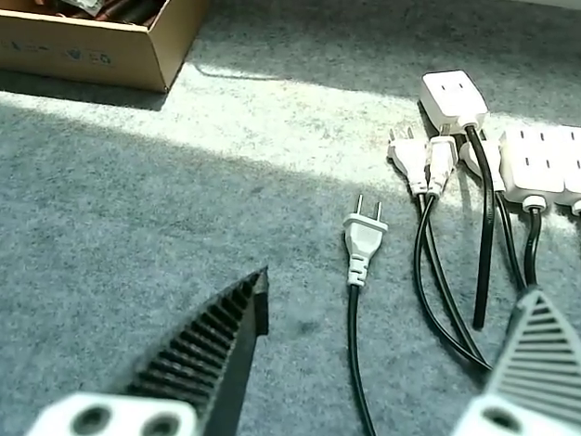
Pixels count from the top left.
Distance between the lone plug at <364, 237> and point <365, 333> please
No need to be exact. Write numbers in words. Two inches.
How far is point <576, 378> away from point <151, 142>? No need to be exact. Write numbers in words. Ten inches.
How far from point <435, 255> is point <511, 144>? No need to be exact. Write numbers in words. Three inches.
